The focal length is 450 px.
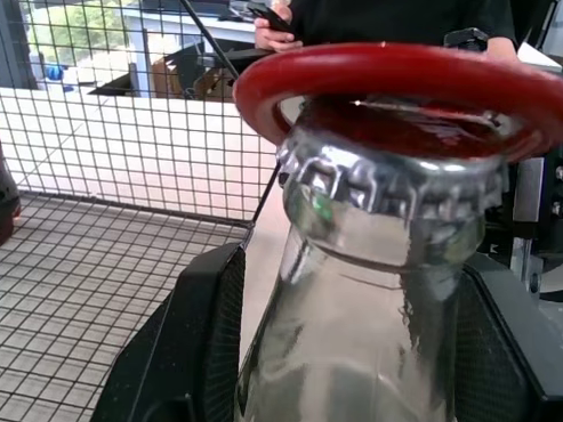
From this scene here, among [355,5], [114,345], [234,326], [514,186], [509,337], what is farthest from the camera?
[355,5]

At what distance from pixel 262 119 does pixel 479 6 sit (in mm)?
1030

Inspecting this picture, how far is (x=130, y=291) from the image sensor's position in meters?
0.28

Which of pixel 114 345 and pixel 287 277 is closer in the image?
pixel 287 277

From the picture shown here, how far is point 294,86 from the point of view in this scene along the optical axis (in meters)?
0.06

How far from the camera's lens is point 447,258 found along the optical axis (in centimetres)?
7.0

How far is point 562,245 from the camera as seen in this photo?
13.6 centimetres

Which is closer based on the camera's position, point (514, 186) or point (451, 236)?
point (451, 236)

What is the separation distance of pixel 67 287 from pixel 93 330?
0.04m

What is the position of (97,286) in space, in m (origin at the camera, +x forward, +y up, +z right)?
(0.285, -0.048, -0.115)

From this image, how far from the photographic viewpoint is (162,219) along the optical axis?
35.5 cm

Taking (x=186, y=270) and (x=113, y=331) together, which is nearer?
(x=186, y=270)

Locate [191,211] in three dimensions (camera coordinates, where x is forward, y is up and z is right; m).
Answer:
(0.365, -0.001, -0.072)

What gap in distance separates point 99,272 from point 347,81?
0.915 feet

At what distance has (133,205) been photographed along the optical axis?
363mm

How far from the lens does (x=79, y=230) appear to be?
1.107 feet

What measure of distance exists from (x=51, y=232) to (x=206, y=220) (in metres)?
0.11

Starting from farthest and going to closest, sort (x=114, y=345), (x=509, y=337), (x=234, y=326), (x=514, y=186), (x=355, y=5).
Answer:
1. (x=355, y=5)
2. (x=114, y=345)
3. (x=514, y=186)
4. (x=234, y=326)
5. (x=509, y=337)

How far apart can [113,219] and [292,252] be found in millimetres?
300

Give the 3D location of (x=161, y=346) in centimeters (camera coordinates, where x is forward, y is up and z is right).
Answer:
(6.5, -2.0, -1.7)

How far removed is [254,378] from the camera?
0.281ft

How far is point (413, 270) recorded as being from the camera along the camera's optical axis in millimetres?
71

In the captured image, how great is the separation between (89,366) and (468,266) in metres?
0.21
